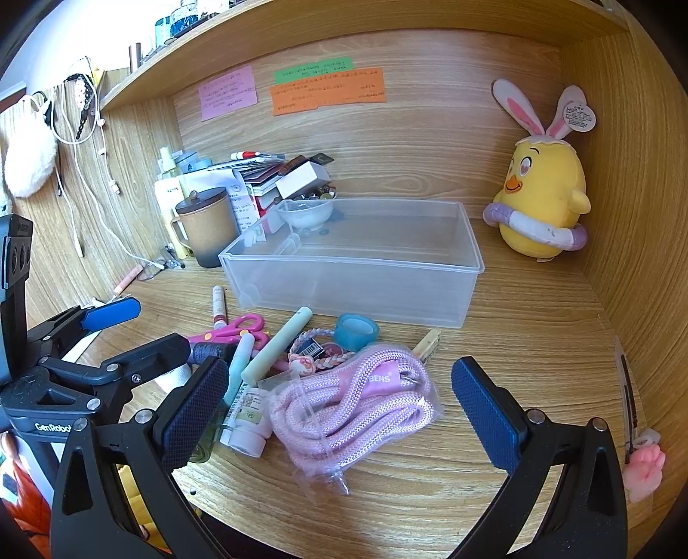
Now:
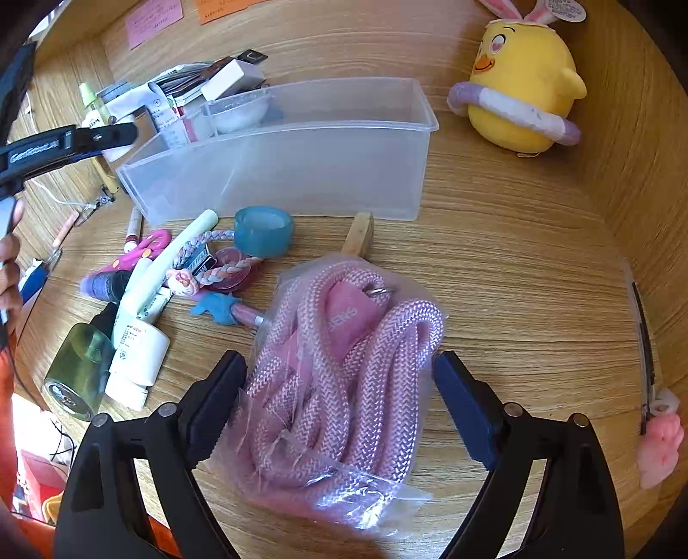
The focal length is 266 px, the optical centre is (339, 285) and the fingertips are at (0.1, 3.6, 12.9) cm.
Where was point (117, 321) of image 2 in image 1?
[230, 386]
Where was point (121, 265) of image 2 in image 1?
[215, 338]
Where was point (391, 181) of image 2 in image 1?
[447, 304]
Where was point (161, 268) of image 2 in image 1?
[275, 350]
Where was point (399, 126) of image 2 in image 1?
[455, 269]
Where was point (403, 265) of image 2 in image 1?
[451, 361]
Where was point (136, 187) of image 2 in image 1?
[234, 275]
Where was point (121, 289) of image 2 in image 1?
[229, 360]
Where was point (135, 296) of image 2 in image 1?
[254, 370]
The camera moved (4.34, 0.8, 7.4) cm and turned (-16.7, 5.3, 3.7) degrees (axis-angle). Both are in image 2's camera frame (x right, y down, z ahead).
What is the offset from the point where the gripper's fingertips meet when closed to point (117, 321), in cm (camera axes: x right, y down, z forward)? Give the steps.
Same point in image 1: (230, 386)
Lens distortion: too large to triangulate
Depth ≈ 13.5 cm
Right of the camera ≈ -15.3 cm
Down from the camera ≈ 2.5 cm
Offset = (right, down, depth) - fingertips = (-15.3, 2.5, 13.5) - (0.1, 3.6, 12.9) = (-15.4, -1.1, 0.6) cm
Would the fingertips close on that exact spot? no
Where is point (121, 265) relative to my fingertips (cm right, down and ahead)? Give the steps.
Same point in image 1: (215, 338)
Lens distortion: too large to triangulate
Depth ≈ 18.4 cm
Right of the camera ≈ -20.1 cm
Down from the camera ≈ -1.8 cm
Offset = (right, down, depth) - fingertips = (-20.1, -1.8, 18.4) - (0.1, 3.6, 12.9) = (-20.2, -5.4, 5.5) cm
Would the fingertips close on that exact spot? no
